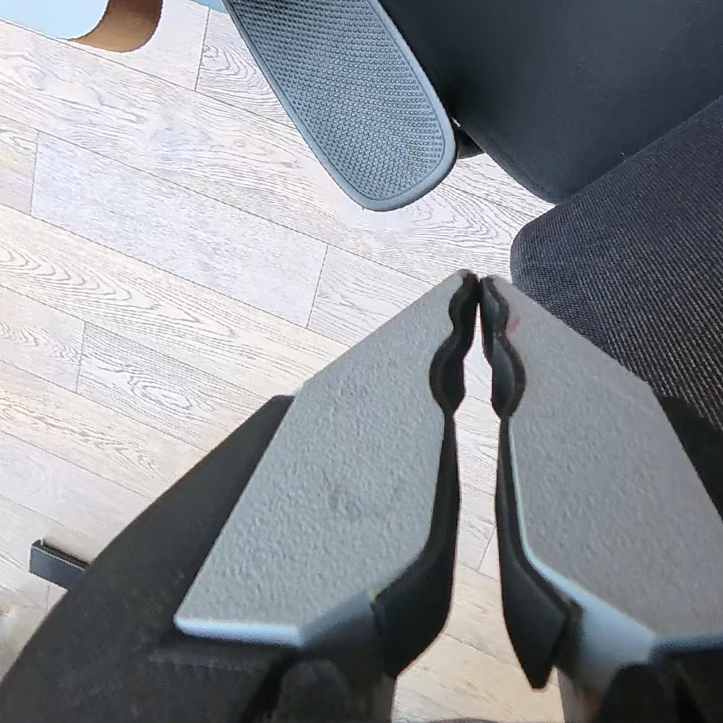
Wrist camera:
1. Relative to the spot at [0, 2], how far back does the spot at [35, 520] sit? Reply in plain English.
Around 1.30 m, I think.
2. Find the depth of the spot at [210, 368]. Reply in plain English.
Around 1.31 m.
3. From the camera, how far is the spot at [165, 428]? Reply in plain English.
The camera is 1.39 m from the spot at [165, 428].
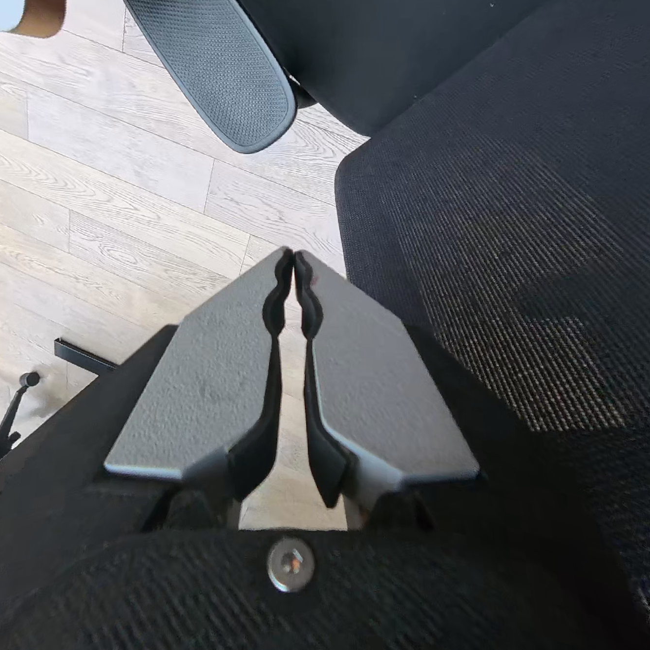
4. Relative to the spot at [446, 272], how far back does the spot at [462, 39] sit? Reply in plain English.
Around 0.26 m, I think.
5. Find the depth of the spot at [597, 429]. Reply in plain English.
Around 0.12 m.
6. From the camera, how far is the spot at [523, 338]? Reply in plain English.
The camera is 0.14 m from the spot at [523, 338].
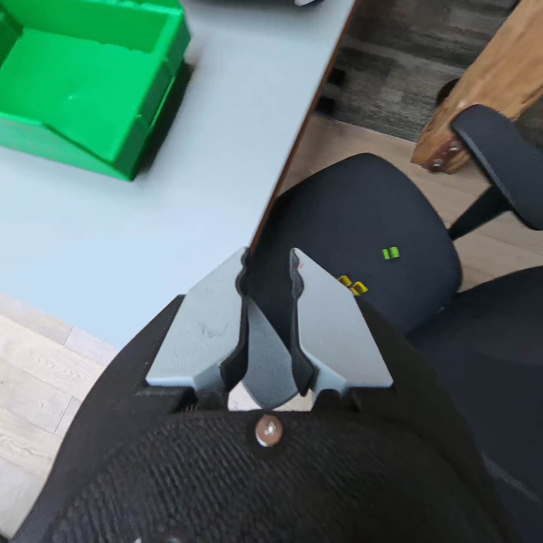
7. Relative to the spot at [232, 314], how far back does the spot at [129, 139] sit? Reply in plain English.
Around 0.16 m, I think.
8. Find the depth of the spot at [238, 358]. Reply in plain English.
Around 0.07 m.
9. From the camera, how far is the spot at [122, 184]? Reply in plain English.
The camera is 0.28 m from the spot at [122, 184].
